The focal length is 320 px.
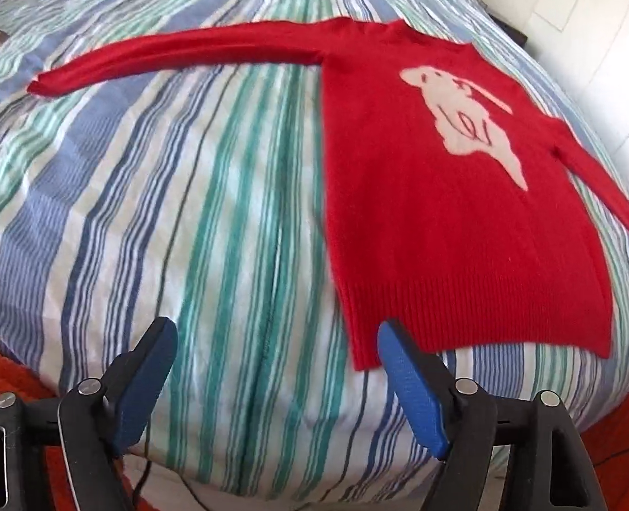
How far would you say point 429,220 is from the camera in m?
0.217

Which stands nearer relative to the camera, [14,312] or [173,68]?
[14,312]

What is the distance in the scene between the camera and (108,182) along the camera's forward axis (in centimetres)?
18.1

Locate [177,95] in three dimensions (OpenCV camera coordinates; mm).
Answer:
(-117, -141, 236)

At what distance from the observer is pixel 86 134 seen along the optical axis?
0.639 feet

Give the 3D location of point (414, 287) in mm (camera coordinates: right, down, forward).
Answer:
(62, 20, 191)

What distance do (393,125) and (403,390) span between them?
0.780 ft

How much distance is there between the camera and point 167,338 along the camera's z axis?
9.6 centimetres

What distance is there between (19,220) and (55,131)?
3.76 inches

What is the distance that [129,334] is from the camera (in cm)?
14.7

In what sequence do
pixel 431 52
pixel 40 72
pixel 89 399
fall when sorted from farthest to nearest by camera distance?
pixel 431 52 > pixel 40 72 > pixel 89 399

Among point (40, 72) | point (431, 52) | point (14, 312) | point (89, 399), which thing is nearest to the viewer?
point (89, 399)

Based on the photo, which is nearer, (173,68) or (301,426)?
(301,426)

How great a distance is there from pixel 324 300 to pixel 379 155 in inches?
4.98

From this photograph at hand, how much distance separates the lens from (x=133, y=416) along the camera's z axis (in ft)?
0.212

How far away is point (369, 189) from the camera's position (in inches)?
8.62

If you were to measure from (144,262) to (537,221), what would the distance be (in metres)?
0.322

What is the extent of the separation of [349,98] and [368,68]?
76 mm

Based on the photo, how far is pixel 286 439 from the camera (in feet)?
0.530

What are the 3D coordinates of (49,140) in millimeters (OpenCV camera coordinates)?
(-218, -94, 185)

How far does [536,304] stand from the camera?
0.205 m

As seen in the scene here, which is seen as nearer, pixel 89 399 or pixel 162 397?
pixel 89 399

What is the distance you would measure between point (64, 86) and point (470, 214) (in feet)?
1.334
